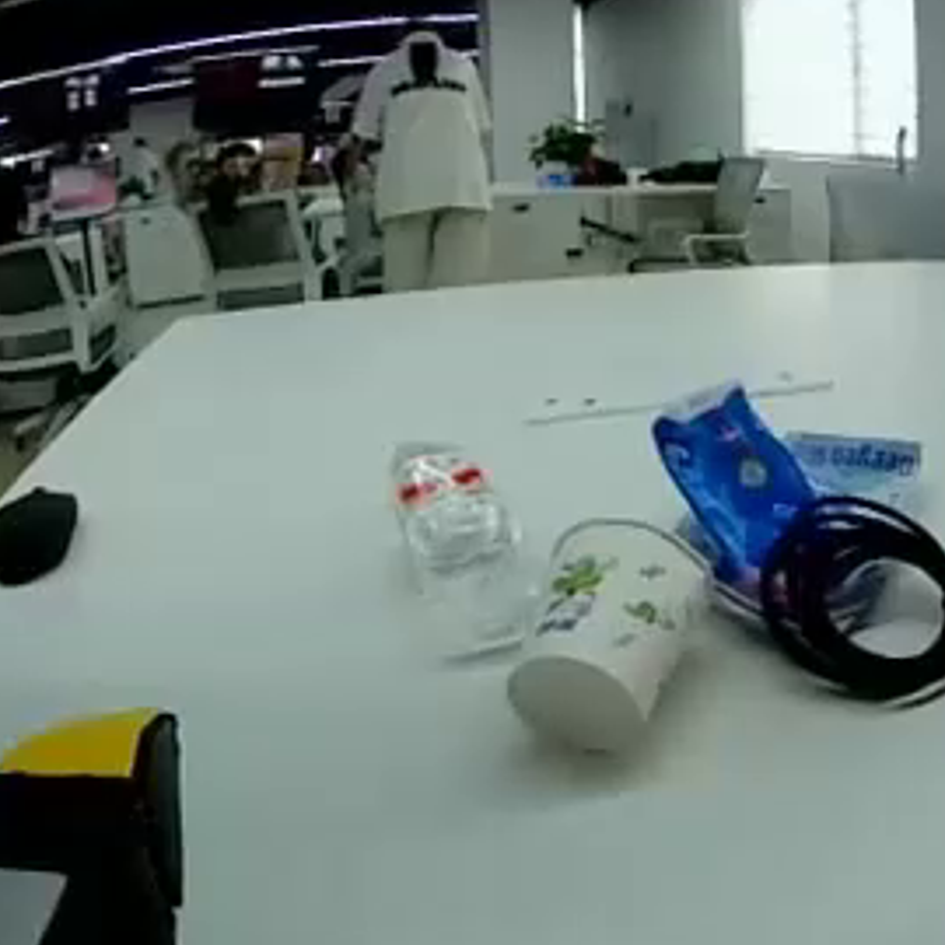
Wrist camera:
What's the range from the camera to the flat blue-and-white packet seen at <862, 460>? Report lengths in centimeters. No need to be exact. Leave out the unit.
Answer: 47
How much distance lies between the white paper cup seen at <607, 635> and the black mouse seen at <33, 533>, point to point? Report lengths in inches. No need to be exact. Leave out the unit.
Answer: 15
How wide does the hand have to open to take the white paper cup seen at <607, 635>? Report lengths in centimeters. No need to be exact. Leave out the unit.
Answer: 5
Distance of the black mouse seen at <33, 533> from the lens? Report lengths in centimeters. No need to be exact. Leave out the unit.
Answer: 37
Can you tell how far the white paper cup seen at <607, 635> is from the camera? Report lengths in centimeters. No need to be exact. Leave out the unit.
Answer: 26
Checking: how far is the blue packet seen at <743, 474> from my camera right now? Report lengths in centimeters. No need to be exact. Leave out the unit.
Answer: 39
